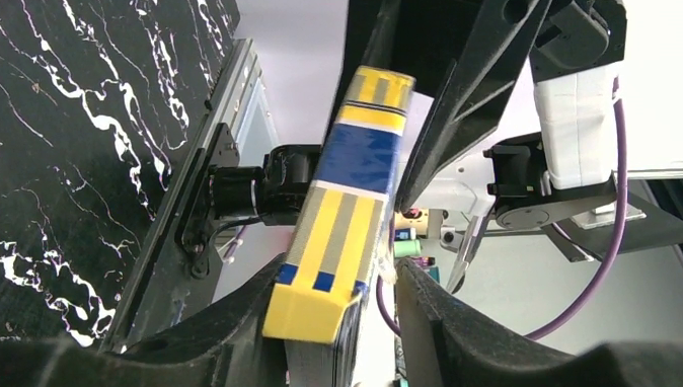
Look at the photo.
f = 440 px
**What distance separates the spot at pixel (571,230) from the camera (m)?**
The spot at pixel (571,230) sits about 0.792m away.

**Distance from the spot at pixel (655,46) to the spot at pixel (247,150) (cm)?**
They're about 65.1cm apart.

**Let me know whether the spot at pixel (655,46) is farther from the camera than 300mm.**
yep

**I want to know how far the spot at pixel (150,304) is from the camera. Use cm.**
I'd say 41.5cm.

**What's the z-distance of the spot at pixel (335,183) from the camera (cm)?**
Approximately 11.8cm.

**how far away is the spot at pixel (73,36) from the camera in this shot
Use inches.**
12.9in from the camera.

